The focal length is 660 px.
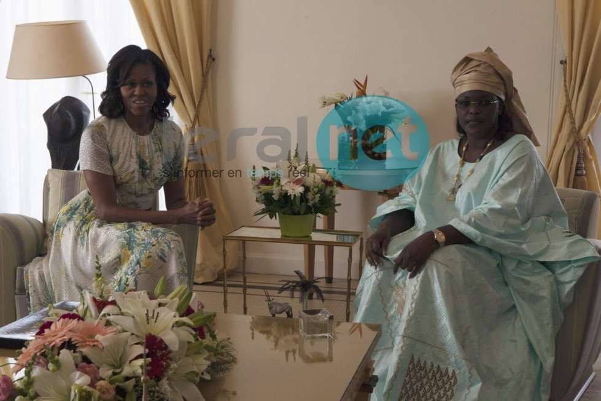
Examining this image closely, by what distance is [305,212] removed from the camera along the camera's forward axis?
314 cm

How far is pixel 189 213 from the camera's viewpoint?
285 centimetres

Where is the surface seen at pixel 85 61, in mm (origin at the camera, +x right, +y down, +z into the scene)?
(-1181, -760, 3643)

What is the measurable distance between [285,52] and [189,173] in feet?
3.41

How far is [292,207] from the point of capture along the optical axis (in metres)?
3.12

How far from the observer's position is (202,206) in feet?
9.32

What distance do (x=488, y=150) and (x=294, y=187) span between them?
88cm

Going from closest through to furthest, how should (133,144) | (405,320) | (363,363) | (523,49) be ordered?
(363,363)
(405,320)
(133,144)
(523,49)

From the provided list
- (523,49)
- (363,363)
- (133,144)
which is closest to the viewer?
(363,363)

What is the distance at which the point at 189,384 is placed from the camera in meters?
1.50

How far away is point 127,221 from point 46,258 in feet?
1.43

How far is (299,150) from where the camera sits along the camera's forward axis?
4.50 meters

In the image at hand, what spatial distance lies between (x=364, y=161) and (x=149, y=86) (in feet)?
5.32

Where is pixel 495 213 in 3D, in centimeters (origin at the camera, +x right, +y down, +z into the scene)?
(74, 5, 252)

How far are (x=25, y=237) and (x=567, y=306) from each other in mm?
2324

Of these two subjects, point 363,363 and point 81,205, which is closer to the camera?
point 363,363

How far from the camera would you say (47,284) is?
290 centimetres

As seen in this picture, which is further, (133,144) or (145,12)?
(145,12)

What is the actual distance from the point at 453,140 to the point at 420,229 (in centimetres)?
50

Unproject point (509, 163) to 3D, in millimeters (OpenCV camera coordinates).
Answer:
(827, -146, 2635)

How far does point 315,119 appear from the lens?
4.45 meters

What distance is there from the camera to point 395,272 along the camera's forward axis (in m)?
2.56

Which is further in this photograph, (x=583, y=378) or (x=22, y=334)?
(x=583, y=378)
